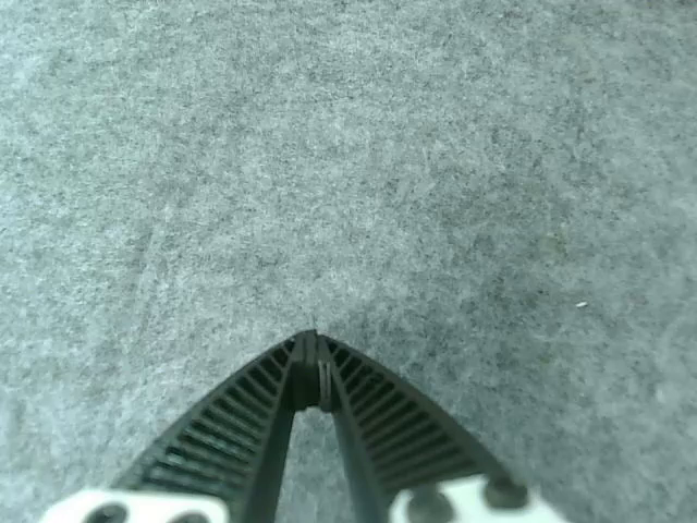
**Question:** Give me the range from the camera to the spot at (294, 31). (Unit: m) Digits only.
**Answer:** 0.201

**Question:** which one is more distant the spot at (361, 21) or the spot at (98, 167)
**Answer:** spot at (361, 21)

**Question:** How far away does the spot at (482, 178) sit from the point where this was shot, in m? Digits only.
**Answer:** 0.183

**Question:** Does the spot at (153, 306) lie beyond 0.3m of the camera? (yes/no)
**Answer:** no

